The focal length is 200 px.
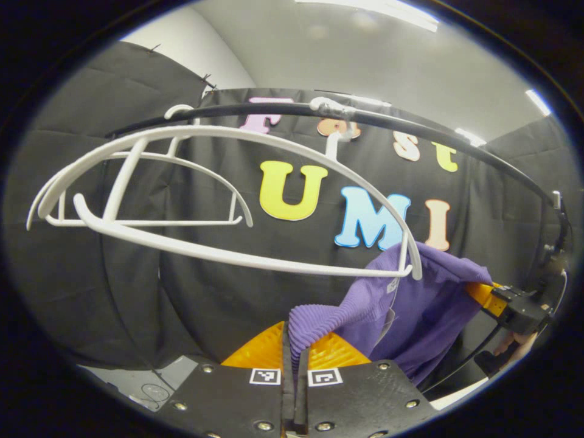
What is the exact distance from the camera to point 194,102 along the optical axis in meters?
0.96

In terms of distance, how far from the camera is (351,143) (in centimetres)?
91.4

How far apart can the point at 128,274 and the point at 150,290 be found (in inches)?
6.24

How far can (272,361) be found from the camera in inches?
2.84

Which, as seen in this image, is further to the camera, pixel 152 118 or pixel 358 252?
pixel 358 252

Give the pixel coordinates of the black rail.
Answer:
(469, 149)

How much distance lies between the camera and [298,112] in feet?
0.64

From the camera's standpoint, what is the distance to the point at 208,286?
2.570 ft

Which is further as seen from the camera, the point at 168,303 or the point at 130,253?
the point at 168,303

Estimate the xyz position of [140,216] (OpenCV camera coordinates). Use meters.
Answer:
(-0.713, -0.019, 0.714)

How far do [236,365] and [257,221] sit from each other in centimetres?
82.3

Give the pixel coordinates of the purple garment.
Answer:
[418,310]

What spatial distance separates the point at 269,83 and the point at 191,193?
255.3 centimetres

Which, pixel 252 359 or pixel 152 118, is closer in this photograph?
pixel 252 359

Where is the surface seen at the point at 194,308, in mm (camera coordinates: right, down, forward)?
(-478, 497, 770)

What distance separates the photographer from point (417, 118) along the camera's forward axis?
2.976 feet

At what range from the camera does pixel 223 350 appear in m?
0.73

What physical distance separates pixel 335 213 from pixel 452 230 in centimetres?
66.8

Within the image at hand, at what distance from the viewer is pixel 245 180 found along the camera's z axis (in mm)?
929
